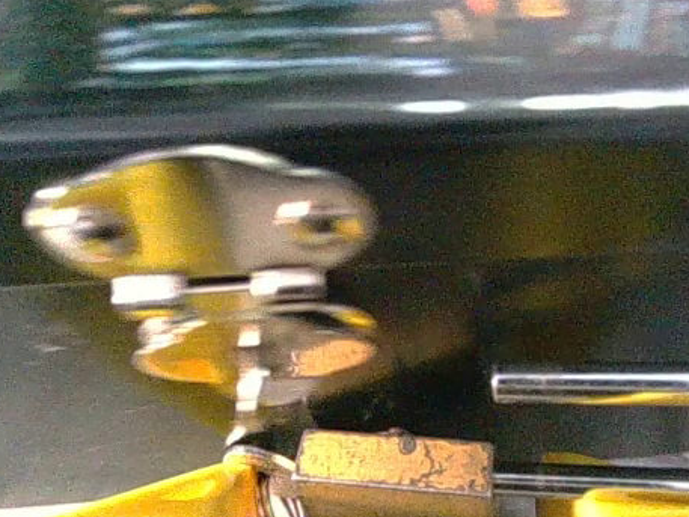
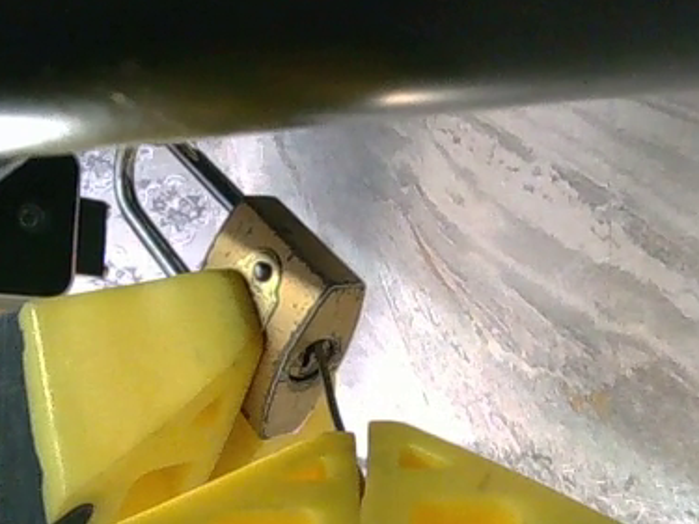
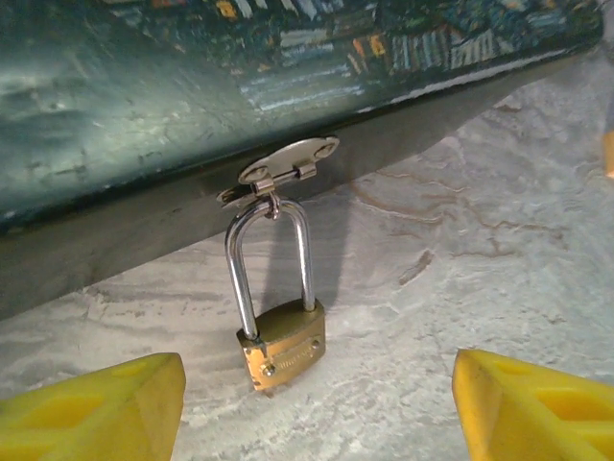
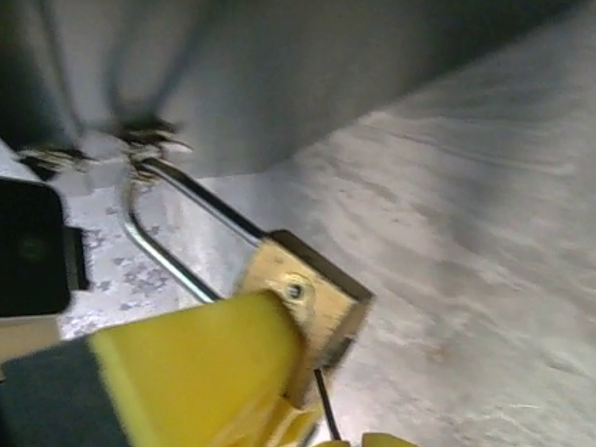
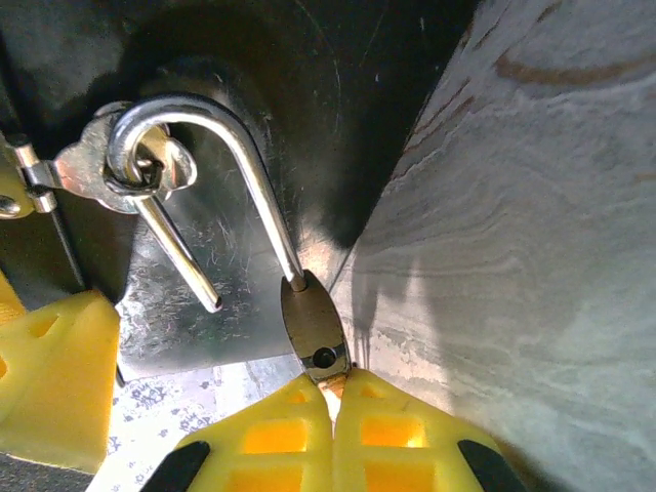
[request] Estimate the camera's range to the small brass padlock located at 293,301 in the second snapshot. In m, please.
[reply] 0.107
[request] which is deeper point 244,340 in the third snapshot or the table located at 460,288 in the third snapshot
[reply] table located at 460,288 in the third snapshot
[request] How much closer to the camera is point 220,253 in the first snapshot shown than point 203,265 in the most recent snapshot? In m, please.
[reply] 0.050
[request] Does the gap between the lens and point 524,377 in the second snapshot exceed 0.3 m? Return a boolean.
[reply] False
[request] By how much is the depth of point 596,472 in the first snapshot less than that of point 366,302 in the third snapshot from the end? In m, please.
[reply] 0.089
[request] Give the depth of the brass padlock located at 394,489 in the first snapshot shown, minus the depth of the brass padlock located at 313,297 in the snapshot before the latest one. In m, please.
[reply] -0.028
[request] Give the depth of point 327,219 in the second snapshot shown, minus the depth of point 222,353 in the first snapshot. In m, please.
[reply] 0.182
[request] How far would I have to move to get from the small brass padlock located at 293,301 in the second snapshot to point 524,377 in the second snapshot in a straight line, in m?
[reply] 0.051
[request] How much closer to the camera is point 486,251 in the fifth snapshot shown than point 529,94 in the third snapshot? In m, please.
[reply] 0.156
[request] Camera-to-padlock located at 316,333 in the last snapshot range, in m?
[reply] 0.095
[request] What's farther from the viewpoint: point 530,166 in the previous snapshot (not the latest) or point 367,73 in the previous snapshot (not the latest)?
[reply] point 367,73 in the previous snapshot (not the latest)
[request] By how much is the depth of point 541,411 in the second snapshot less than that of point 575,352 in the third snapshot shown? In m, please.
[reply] 0.066
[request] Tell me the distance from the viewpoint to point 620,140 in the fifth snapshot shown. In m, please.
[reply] 0.048
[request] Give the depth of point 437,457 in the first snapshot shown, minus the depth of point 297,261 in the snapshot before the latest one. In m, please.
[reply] -0.028
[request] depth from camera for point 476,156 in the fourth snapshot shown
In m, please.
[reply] 0.108
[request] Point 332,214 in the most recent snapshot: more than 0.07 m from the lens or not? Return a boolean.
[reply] True
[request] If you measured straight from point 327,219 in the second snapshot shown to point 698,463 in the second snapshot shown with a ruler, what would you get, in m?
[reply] 0.179
